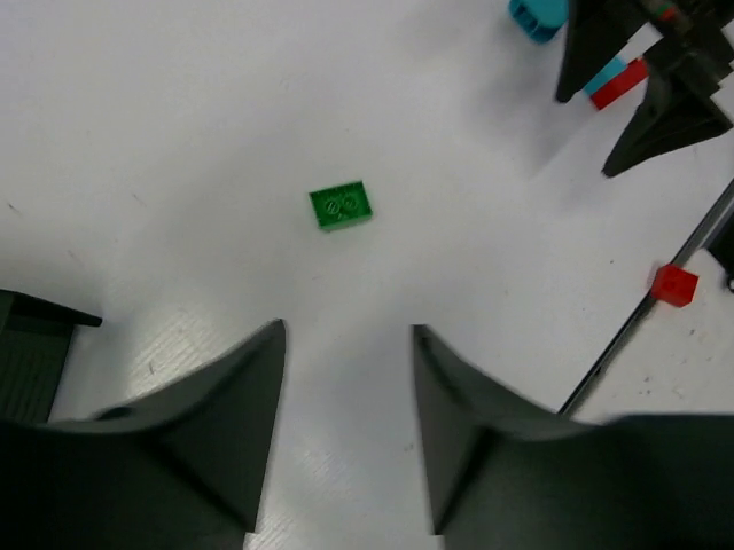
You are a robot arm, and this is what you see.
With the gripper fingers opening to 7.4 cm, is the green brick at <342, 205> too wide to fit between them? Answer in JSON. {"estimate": false}
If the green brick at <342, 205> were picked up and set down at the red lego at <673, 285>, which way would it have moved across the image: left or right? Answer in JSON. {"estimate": "right"}
